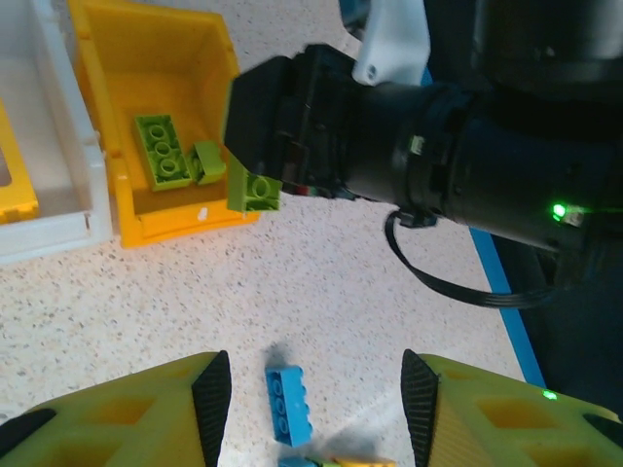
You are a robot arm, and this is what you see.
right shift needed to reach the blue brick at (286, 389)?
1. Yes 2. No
2. No
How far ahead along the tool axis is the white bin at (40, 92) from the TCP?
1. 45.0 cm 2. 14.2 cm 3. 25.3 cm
3. 25.3 cm
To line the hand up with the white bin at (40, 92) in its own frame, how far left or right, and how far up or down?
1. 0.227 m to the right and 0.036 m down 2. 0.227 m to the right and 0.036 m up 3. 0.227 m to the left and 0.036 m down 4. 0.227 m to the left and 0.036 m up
4. 0.227 m to the left and 0.036 m up
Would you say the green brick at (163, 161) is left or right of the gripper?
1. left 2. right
1. left
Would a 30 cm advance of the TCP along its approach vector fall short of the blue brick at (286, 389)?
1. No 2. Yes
1. No
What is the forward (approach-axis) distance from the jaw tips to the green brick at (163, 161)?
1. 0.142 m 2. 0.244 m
2. 0.244 m
